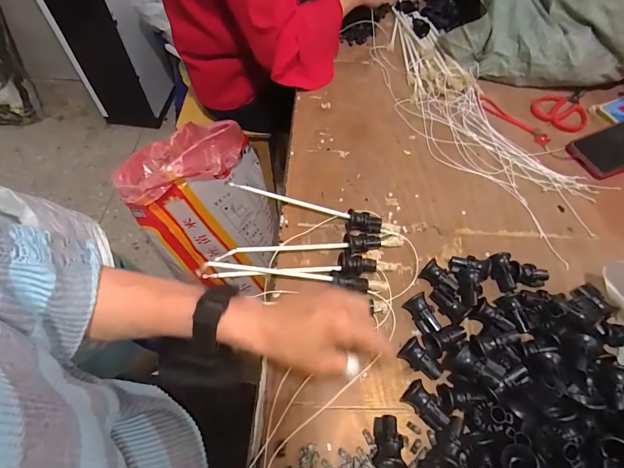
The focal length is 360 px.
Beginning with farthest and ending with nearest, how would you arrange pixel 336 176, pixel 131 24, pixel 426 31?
1. pixel 131 24
2. pixel 426 31
3. pixel 336 176

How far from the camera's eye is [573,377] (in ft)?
1.251

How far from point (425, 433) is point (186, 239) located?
60.5cm

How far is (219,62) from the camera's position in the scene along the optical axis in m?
0.739

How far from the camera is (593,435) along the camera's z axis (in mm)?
339

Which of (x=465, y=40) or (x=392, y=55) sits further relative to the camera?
(x=392, y=55)

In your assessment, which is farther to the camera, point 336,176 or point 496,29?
point 496,29

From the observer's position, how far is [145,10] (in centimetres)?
108.7

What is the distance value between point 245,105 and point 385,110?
0.322 m

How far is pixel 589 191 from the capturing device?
1.799 ft

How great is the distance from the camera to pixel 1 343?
0.213 metres

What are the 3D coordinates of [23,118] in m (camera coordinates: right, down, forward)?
(-1.160, -0.463, 1.443)

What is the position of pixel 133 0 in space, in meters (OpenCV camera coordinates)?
(-0.527, -0.687, 1.059)

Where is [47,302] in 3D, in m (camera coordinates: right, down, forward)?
(-0.205, 0.053, 0.278)

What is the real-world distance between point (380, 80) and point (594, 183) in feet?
1.311

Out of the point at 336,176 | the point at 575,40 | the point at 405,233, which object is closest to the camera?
the point at 405,233

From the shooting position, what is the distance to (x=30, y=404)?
0.638 feet

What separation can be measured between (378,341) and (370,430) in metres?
0.115

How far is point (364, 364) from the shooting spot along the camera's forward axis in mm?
406

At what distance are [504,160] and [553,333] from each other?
0.950 feet

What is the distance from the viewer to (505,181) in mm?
560

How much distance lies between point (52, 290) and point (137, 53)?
1277 mm
